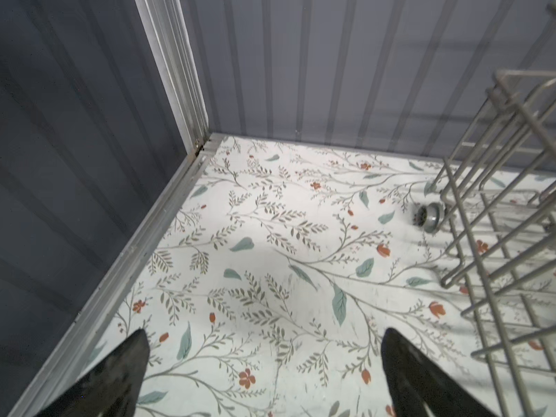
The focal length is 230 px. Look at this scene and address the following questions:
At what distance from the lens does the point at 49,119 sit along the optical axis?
226 millimetres

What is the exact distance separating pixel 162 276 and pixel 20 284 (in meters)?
0.133

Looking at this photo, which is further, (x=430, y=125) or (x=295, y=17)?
(x=430, y=125)

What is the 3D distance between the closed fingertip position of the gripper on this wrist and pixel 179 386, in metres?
0.173

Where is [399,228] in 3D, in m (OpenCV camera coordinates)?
(0.157, 0.024, 0.314)

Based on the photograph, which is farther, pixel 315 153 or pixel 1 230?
pixel 315 153

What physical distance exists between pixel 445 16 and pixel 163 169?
45.7 centimetres

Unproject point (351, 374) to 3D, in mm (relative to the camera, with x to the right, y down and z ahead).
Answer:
(66, 140, 215)

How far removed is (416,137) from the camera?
413 millimetres

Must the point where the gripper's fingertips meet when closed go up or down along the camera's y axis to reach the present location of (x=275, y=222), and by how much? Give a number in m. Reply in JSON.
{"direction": "up", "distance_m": 0.033}

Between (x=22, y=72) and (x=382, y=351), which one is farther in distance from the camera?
(x=22, y=72)

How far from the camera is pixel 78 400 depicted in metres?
0.058

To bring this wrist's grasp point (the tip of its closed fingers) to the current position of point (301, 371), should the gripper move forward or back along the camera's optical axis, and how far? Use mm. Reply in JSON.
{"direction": "forward", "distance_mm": 122}

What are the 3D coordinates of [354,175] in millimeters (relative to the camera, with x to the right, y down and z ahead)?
(120, -49, 376)

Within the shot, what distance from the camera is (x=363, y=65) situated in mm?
354

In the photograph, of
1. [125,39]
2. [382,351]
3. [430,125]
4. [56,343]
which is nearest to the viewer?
[382,351]

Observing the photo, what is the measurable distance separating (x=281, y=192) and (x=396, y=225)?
0.527ft

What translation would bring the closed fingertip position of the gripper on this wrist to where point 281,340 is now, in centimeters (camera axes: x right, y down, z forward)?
(1.0, 7.1, 13.8)

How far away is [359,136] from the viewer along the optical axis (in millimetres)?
433

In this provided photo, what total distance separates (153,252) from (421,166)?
0.418 meters

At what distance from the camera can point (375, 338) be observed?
0.769ft

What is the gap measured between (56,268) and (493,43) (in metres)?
0.585

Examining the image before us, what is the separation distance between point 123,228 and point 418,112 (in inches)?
19.34

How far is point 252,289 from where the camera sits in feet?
0.862

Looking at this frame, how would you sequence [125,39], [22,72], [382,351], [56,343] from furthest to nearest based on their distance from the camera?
[125,39] > [56,343] > [22,72] > [382,351]

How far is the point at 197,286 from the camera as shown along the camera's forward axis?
0.870 feet

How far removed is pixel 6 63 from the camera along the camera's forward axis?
18.8cm
